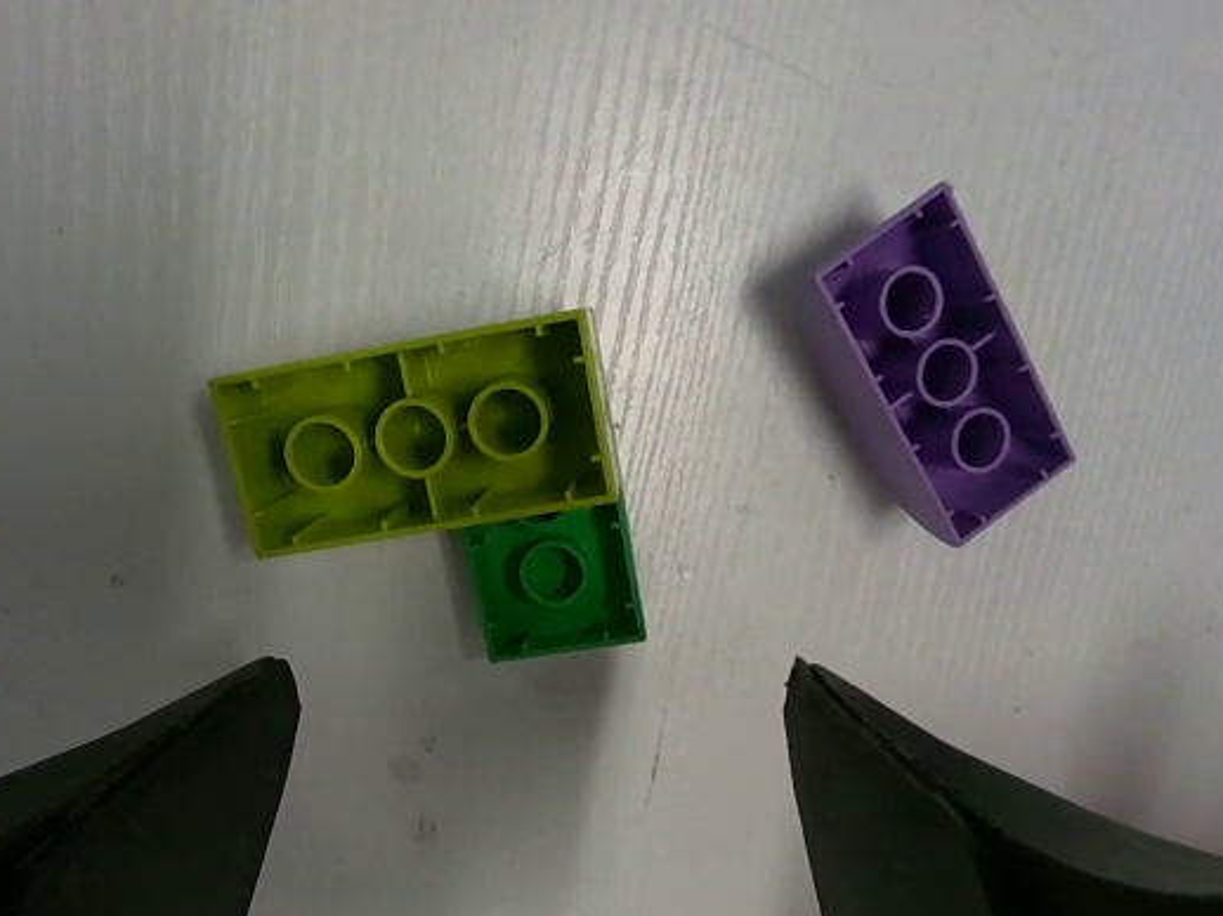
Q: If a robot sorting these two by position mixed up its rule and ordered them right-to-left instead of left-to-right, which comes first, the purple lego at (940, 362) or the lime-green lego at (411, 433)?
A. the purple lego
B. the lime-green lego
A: A.
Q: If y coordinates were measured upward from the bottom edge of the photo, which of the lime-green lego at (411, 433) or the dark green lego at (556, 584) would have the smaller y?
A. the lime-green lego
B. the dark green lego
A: B.
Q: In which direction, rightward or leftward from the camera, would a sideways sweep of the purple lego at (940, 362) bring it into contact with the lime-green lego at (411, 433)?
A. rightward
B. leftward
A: B.
